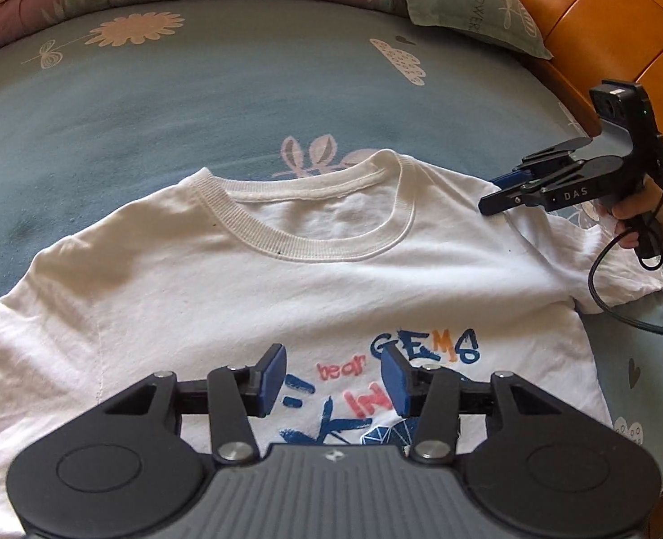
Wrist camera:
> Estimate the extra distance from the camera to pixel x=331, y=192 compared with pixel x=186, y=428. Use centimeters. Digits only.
10.0
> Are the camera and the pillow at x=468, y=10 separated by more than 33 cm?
Yes
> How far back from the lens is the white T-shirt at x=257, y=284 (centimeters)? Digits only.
20.7
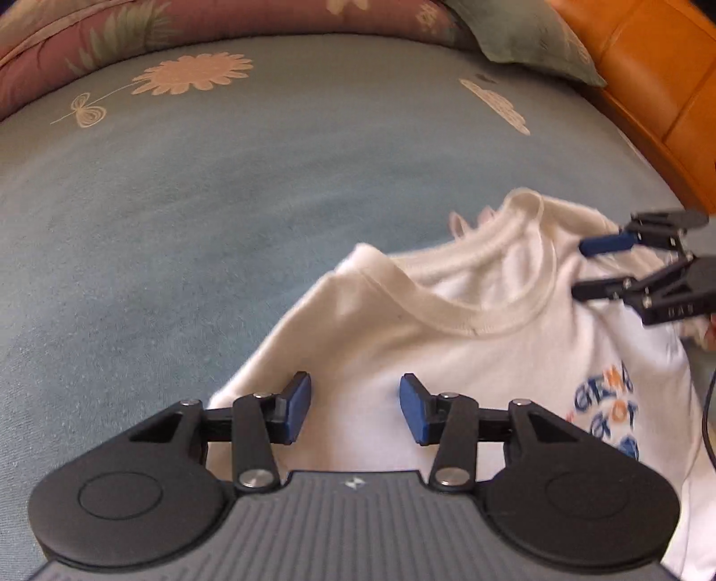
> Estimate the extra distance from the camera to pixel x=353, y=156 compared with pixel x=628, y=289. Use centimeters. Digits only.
6.8
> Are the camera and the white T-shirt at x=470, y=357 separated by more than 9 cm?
Yes
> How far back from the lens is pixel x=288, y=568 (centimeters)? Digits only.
3.7
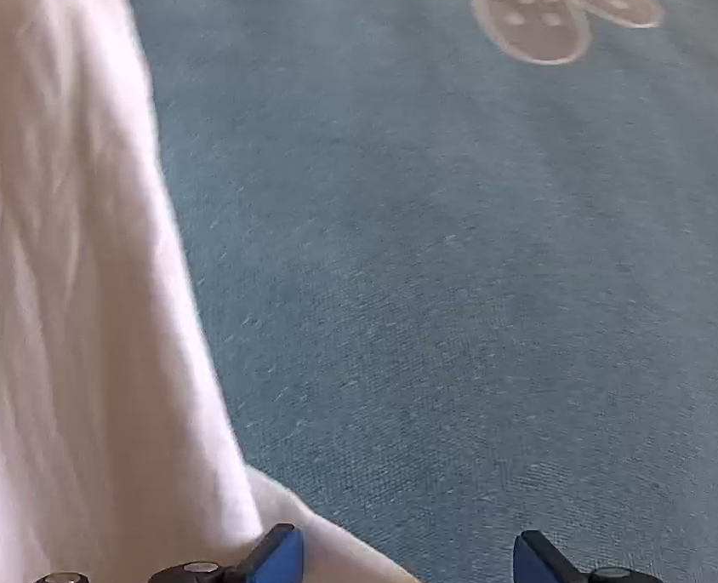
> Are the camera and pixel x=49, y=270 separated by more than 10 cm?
Yes
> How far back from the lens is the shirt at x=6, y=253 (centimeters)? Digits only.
13.6
